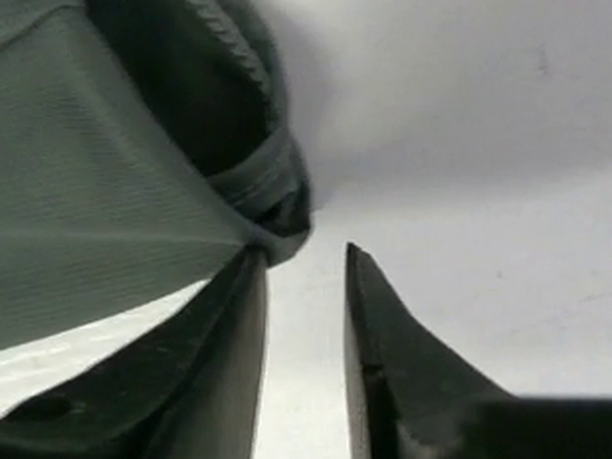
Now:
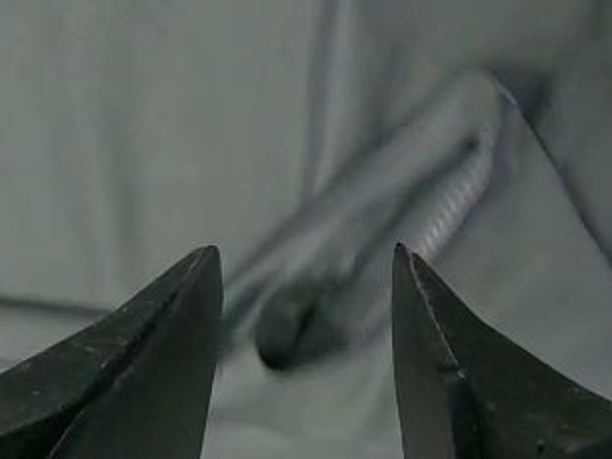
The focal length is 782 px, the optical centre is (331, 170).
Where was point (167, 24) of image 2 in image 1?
out of view
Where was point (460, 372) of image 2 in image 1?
on the gripper
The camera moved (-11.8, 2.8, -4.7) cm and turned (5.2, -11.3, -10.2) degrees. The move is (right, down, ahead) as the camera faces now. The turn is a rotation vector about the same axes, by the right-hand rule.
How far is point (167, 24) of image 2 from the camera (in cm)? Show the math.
Match in image 1: out of view, so can't triangulate
Depth by eye ≈ 23.5 cm
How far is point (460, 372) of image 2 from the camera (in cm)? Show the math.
Match in image 1: it moves with the camera, so can't triangulate
Depth by eye ≈ 8.6 cm
